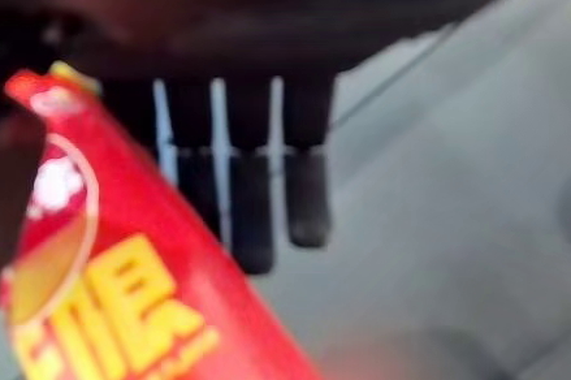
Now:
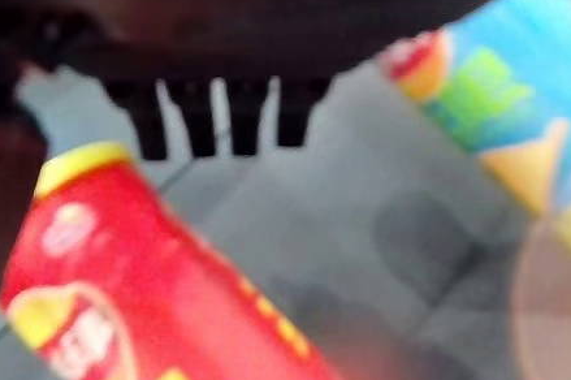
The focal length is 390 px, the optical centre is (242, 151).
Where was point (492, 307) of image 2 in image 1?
out of view
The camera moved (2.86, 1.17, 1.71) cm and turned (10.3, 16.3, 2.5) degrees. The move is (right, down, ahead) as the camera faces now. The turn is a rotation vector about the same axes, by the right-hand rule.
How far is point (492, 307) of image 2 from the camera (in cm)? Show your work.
In image 1: out of view, so can't triangulate
Estimated depth ≈ 20.9 cm
